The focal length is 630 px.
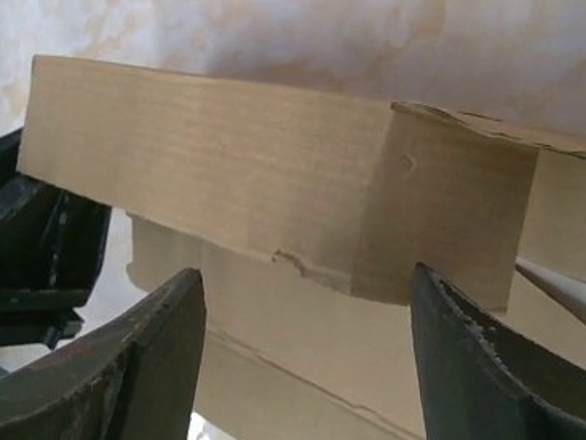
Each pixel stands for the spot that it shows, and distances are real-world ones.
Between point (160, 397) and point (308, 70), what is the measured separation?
202mm

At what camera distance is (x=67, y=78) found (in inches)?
9.55

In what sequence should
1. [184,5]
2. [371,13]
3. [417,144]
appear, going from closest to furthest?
[417,144], [371,13], [184,5]

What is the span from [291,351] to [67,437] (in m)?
0.255

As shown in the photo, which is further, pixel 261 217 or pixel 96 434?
pixel 261 217

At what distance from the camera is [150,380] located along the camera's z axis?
9.6 centimetres

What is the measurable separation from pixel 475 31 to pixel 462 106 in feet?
0.091

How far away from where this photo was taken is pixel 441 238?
6.22 inches

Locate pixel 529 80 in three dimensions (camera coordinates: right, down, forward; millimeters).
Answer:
(83, -49, 213)

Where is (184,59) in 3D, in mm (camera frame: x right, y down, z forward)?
(-58, -86, 334)

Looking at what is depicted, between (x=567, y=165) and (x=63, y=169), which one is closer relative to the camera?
(x=567, y=165)

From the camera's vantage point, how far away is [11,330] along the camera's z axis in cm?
26.7

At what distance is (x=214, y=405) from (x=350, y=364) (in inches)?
4.26

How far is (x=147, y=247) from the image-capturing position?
38.4cm

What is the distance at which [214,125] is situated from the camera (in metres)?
0.189

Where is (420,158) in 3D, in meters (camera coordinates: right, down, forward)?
(0.032, -0.015, 0.153)

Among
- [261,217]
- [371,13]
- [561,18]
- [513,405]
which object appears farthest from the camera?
[371,13]

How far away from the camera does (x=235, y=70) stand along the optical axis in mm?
309

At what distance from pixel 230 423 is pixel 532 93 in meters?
0.243

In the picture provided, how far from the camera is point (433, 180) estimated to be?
15.5 centimetres

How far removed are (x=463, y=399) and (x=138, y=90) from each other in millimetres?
161

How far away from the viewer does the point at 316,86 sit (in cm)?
27.7

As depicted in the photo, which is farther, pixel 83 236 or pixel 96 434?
pixel 83 236
